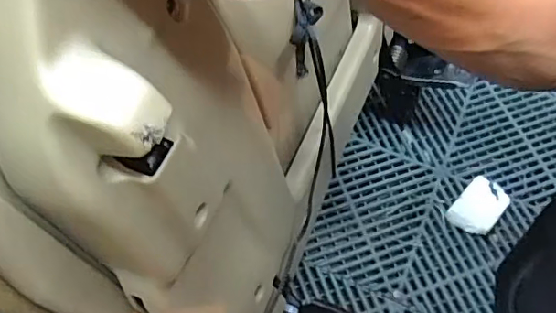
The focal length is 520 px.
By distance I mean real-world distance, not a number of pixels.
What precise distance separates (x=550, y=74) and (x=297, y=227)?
0.252 metres

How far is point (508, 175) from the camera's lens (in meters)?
0.732

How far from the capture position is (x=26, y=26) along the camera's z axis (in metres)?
0.213

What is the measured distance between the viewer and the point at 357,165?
74.0 cm

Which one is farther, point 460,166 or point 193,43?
point 460,166

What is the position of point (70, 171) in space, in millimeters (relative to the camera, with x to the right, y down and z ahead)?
(-93, 7, 233)

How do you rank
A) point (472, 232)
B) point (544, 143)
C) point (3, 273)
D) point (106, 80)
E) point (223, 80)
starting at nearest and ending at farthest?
point (106, 80) → point (3, 273) → point (223, 80) → point (472, 232) → point (544, 143)

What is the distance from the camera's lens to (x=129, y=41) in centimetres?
25.2

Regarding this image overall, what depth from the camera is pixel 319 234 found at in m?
0.688

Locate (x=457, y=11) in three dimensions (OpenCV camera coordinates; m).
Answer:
(0.100, -0.081, 0.289)

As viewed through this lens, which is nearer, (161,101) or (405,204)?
(161,101)

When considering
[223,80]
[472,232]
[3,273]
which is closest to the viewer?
[3,273]

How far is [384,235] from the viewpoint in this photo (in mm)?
686

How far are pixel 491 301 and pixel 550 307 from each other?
18.10 inches

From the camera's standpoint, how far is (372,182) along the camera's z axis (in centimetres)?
72.6

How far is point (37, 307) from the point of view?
301mm

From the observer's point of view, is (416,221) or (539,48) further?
(416,221)

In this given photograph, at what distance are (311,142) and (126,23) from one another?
0.289m

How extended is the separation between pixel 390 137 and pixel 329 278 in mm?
231

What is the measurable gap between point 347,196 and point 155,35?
490 mm

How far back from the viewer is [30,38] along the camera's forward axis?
0.213m

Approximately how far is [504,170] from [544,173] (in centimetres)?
5.5

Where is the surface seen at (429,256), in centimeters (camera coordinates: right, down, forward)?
(19.6, 13.0, 67.1)
